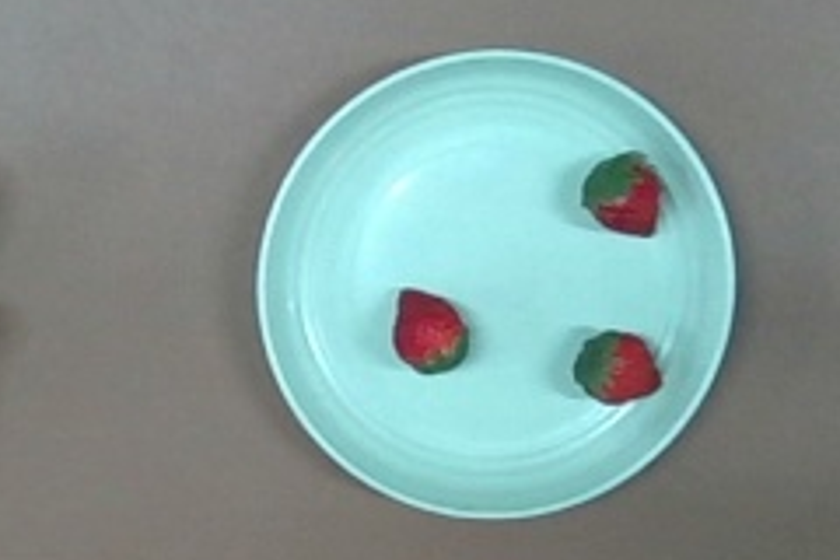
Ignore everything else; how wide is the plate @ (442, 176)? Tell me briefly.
The plate @ (442, 176) measures 20.0 centimeters across.
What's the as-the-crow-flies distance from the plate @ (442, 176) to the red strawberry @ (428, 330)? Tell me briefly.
The straight-line distance between the plate @ (442, 176) and the red strawberry @ (428, 330) is 6.8 centimeters.
